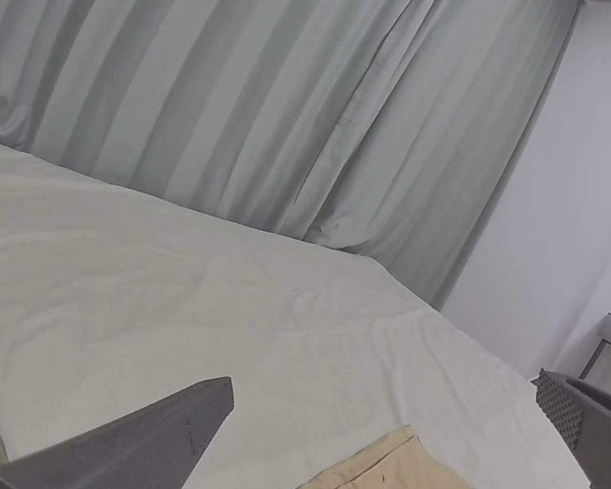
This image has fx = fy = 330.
Query: Need depth of the spot at pixel (560, 238) from the camera.
(A) 0.93 m (B) 1.62 m
Result: (B)
Query: Is the camera more than 2 m away from the spot at pixel (110, 156)?
(A) Yes (B) No
Result: (B)
Query: Quick one: depth of the spot at pixel (377, 190)?
(A) 10.69 m (B) 5.58 m (C) 2.92 m (D) 1.52 m
Result: (D)
Query: hey which is further back, the spot at pixel (397, 349) or the spot at pixel (456, 177)
(A) the spot at pixel (456, 177) (B) the spot at pixel (397, 349)
Result: (A)
